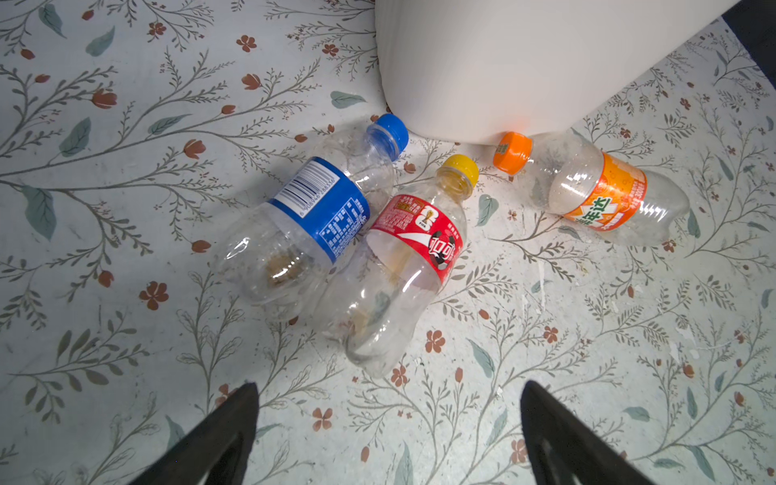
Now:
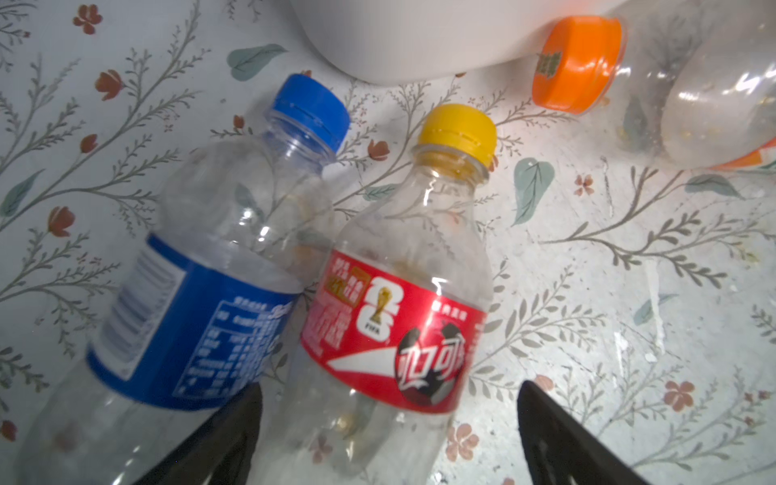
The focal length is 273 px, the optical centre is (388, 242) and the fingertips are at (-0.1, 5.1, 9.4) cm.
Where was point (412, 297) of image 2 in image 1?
[441, 217]
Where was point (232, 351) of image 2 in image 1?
[345, 226]
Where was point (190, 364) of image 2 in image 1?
[330, 222]
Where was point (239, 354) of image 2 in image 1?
[346, 230]
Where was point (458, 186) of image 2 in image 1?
[456, 193]
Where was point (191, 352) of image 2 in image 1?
[332, 216]
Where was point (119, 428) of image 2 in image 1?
[292, 242]
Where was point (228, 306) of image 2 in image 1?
[352, 202]
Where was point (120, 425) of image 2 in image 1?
[294, 242]
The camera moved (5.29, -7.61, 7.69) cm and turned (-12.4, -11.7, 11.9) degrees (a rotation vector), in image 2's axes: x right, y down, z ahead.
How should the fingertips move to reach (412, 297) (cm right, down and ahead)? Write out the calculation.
Match in image 1: (441, 217)
Lens distortion: small
Corrected for the turn = (441, 217) rotated by (12.4, 11.7, -11.9) degrees = (493, 134)
Shift in y = 134 − 297 = -163 px
Pixels from centre = 134 − 242 = -108 px
Depth = (focal length × move down − pixels from centre × move ahead) / shift = (273 × (-7.61) − (-108) × 7.69) / (-163) = (-2077.53 − (-830.52)) / (-163) = -1247.01 / (-163) = 7.7 cm
Right of the camera = (x − centre x) × depth / focal length = (412 − 388) × 7.7 / 273 = 0.7 cm
Down from the camera = (y − centre y) × depth / focal length = (297 − 242) × 7.7 / 273 = 1.6 cm
Offset = (right, down, depth) − fingertips = (0.7, 1.6, 7.7) − (-0.1, 5.1, 9.4) = (0.8, -3.5, -1.7) cm
Between the fingers? no
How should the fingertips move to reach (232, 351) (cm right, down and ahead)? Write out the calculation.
Match in image 1: (345, 226)
Lens distortion: small
Corrected for the turn = (345, 226) rotated by (12.4, 11.7, -11.9) degrees = (392, 170)
Shift in y = 170 − 351 = -181 px
Pixels from centre = 170 − 242 = -72 px
Depth = (focal length × move down − pixels from centre × move ahead) / shift = (273 × (-7.61) − (-72) × 7.69) / (-181) = (-2077.53 − (-553.68)) / (-181) = -1523.85 / (-181) = 8.4 cm
Right of the camera ≈ -4.8 cm
Down from the camera ≈ 3.1 cm
Offset = (right, down, depth) − fingertips = (-4.8, 3.1, 8.4) − (-0.1, 5.1, 9.4) = (-4.7, -2.0, -1.0) cm
Between the fingers? no
